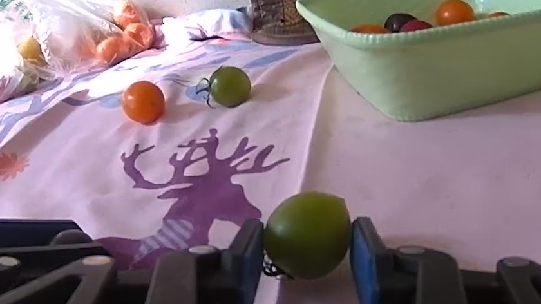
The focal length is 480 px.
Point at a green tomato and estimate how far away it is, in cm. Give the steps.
Pixel: (308, 235)
Edges: (307, 191), (307, 279)
Span in pixels = 279 − 191 = 88 px
Real span ≈ 2.7 cm
Depth = focal length × real span / span in pixels = 480 × 2.7 / 88 = 14.7 cm
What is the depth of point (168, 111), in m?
0.330
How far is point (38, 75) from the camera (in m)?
0.479
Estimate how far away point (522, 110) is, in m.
0.242
